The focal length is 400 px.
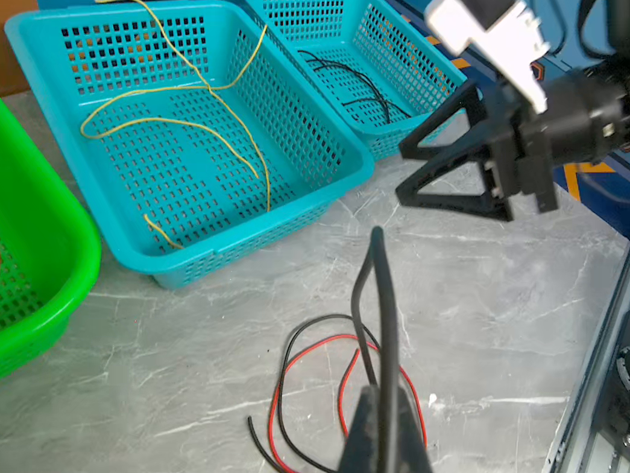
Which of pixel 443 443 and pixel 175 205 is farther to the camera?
pixel 175 205

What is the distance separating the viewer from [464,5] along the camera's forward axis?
20.8 cm

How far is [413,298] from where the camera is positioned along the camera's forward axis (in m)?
0.480

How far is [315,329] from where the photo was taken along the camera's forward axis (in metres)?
0.442

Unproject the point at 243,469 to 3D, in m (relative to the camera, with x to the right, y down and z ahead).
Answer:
(-0.052, 0.173, 0.370)

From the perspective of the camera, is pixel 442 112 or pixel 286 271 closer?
pixel 442 112

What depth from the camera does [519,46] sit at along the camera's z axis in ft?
0.702

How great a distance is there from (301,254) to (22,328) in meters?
0.251

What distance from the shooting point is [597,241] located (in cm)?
59.2

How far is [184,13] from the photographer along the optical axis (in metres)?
0.551

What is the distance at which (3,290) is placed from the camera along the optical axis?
0.417 meters

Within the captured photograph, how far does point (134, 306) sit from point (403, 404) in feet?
1.268

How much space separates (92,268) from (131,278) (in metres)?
0.104

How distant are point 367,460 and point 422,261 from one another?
1.497ft

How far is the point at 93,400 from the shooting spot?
0.384 meters

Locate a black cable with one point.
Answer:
(389, 314)

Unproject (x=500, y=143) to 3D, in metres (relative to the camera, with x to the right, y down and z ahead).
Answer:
(0.117, -0.054, 0.234)

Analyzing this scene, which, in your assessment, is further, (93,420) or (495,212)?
(93,420)
